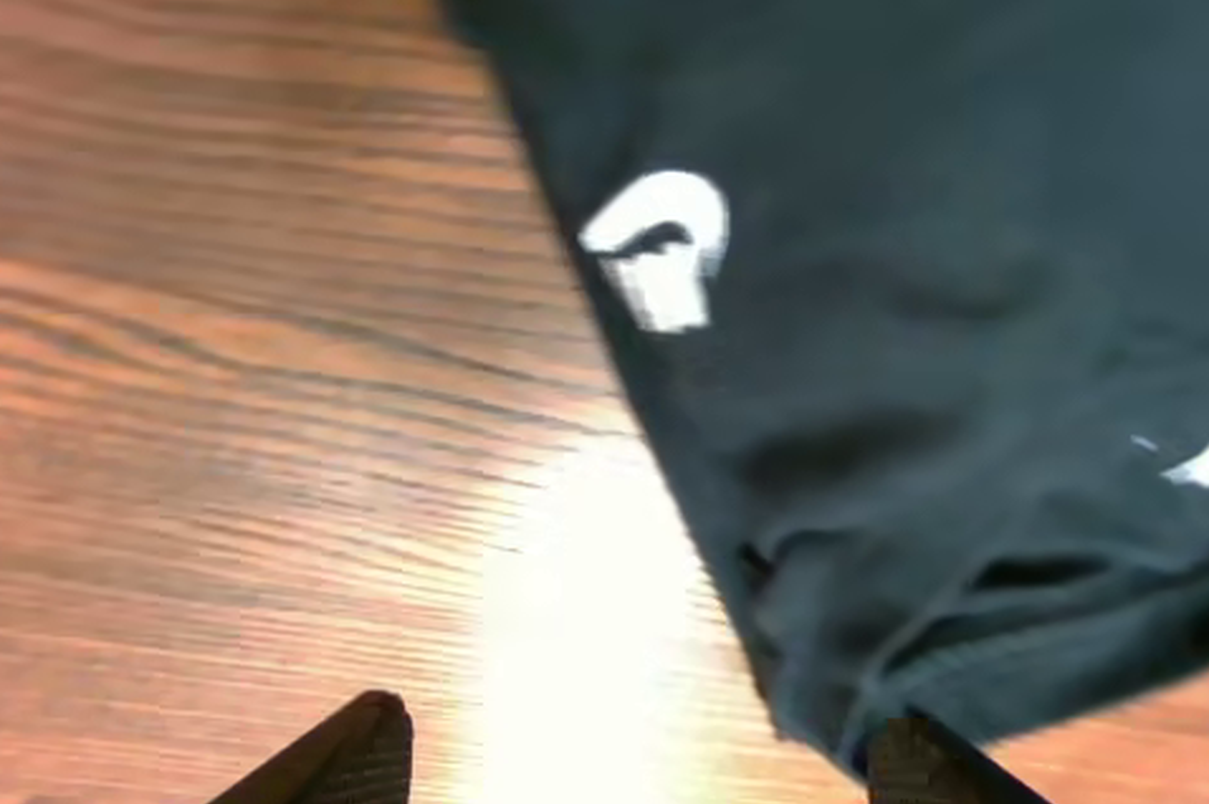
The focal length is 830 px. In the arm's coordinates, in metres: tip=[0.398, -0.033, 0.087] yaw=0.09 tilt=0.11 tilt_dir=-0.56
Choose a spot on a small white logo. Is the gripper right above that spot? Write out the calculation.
Small white logo: pixel (671, 203)
Spot straight below the gripper: (606, 387)
Gap right in the image ~ 0.013 m
Gap up in the image ~ 0.038 m
Image right, in the arm's axes = (cos(yaw), sin(yaw)) = (cos(0.09), sin(0.09)) = (0.996, 0.090)
Image up, in the arm's axes = (-sin(yaw), cos(yaw)) = (-0.090, 0.996)
Move = gap right * image right + gap up * image up = 0.013 * (0.996, 0.090) + 0.038 * (-0.090, 0.996) = (0.010, 0.039) m
Goal = tip + move = (0.398, -0.033) + (0.010, 0.039) = (0.408, 0.006) m
Length of the move = sqrt(0.010**2 + 0.039**2) = 0.040 m
Lined up (within 0.02 m)? 0.040 >= 0.02, so no
